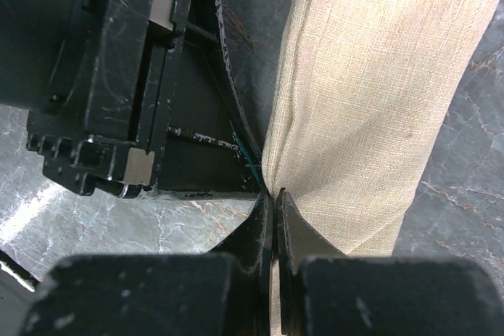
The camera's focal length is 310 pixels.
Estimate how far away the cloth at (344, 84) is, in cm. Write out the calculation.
Physical size ≈ 8.7 cm
Endpoints: (280, 57), (439, 126)
Size in pixels = sqrt((439 - 280)^2 + (126 - 57)^2) = 173 px
Depth = focal length * physical size / size in pixels = 310 * 8.7 / 173 = 15.6 cm
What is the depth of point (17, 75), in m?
0.078
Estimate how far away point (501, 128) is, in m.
0.170
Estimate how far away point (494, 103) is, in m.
0.167
